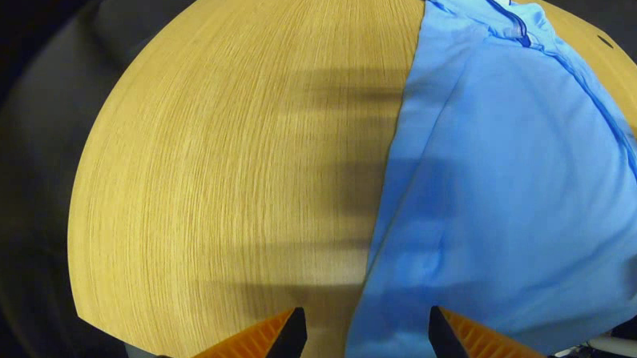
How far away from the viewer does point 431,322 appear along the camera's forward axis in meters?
0.120

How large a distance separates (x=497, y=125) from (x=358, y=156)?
0.117m

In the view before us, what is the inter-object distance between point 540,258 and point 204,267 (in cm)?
25.2

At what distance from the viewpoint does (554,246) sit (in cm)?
12.5

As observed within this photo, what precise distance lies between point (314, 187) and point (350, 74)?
4.71 inches

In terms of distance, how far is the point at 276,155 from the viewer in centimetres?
18.9

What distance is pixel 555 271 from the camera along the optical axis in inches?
4.62

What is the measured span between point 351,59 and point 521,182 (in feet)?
0.617

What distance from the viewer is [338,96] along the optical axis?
7.89 inches

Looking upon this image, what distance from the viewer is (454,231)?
145mm

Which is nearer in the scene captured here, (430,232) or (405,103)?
(430,232)

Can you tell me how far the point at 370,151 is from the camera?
17.9 centimetres

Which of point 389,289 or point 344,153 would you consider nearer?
point 389,289

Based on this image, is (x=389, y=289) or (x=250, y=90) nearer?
(x=389, y=289)

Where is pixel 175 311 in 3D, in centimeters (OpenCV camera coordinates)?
(-12.7, 11.4, 16.2)

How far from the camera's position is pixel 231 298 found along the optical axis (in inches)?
6.29

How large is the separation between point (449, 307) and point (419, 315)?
0.022 meters

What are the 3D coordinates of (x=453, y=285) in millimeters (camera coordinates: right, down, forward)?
(85, 77, 134)

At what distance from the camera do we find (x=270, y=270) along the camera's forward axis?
0.162 metres

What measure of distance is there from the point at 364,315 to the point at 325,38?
28.7 centimetres

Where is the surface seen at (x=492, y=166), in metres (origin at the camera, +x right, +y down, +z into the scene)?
(0.123, -0.014, 0.154)
